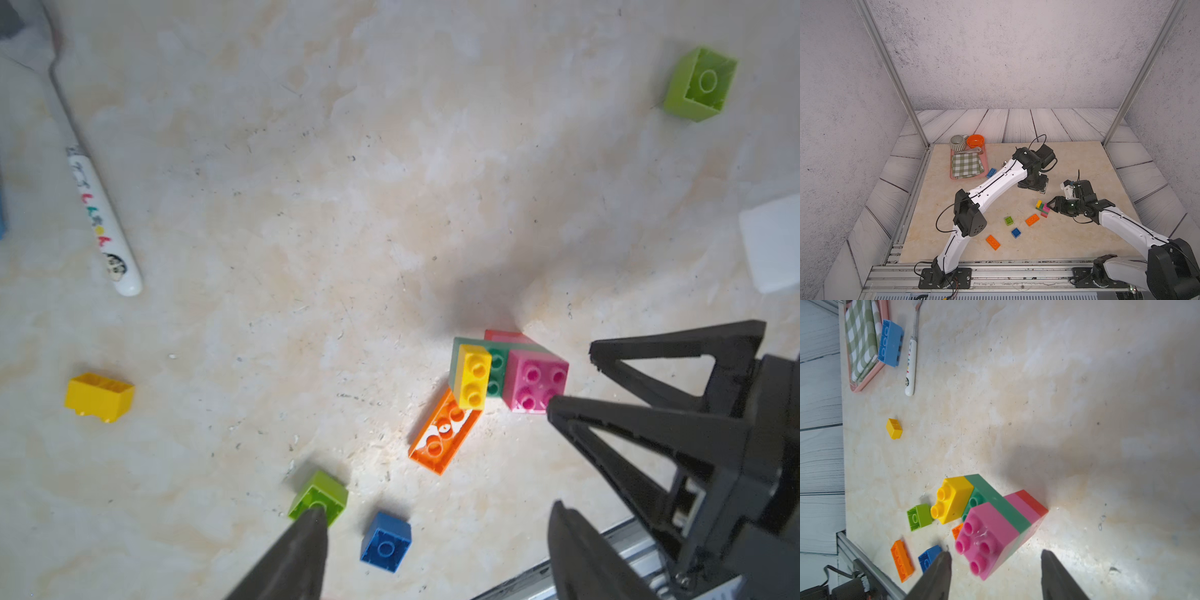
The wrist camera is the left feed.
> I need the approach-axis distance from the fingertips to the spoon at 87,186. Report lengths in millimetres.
165 millimetres
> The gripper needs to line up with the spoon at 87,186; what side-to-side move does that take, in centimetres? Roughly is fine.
21 centimetres left
